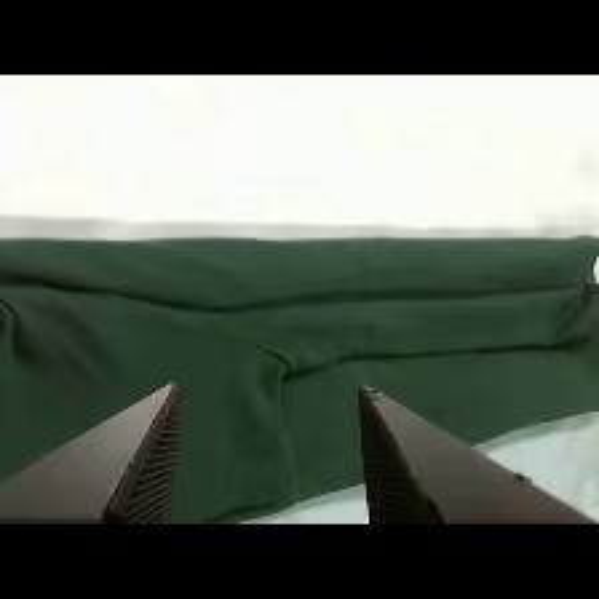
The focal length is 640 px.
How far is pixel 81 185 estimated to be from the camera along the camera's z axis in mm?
355

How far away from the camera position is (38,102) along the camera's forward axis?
13.60 inches

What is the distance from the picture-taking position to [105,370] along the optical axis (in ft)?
1.07

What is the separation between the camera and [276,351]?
1.240 feet

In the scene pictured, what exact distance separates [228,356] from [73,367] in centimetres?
8.5

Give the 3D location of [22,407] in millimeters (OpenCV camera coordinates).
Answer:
(-124, 47, 312)

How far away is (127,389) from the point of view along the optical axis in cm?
32.9

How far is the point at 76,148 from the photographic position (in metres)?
0.36

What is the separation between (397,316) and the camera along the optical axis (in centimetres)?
42.1

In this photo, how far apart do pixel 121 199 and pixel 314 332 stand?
138 millimetres

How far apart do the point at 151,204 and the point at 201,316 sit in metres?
0.08

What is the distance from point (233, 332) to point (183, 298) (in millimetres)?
36

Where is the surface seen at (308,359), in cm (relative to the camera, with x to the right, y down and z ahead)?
(1.8, 3.0, 38.9)

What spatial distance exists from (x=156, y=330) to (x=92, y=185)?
0.09 m

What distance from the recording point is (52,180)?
1.136ft

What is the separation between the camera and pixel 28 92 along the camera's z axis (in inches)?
13.46

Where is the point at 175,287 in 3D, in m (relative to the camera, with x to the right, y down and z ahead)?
(-0.056, -0.012, 0.350)

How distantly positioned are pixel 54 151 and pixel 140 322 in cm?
10.6
